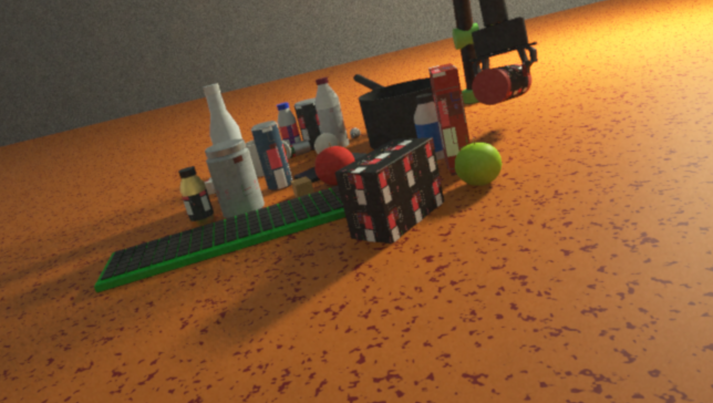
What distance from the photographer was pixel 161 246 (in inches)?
31.80

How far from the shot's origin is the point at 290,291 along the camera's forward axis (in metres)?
0.608

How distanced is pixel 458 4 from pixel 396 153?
0.760 m

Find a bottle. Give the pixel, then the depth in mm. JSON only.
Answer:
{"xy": [500, 84], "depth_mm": 945}

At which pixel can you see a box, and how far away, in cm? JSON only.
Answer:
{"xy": [450, 112], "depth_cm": 83.1}

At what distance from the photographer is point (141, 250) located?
0.811 meters

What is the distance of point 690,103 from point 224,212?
85.5cm

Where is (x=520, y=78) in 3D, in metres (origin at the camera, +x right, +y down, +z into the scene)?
(0.313, -0.236, 0.991)

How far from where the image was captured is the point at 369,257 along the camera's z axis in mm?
648

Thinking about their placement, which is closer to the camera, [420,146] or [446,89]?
[420,146]

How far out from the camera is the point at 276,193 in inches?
39.52

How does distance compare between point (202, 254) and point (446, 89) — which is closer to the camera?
point (202, 254)

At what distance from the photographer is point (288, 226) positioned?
2.543 feet

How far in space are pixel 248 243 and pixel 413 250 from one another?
0.867 feet

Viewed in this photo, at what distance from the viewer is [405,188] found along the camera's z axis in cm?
68.8

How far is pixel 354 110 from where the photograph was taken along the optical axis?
5.619 ft

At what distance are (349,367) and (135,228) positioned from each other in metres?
0.696

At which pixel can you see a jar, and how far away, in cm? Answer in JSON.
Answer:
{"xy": [234, 177], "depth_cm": 87.2}

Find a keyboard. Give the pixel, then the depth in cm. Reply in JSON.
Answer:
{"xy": [220, 238], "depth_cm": 78.1}

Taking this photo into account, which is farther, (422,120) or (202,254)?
(422,120)

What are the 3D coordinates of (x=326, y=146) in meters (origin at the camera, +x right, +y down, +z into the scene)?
(-0.069, -0.124, 1.143)
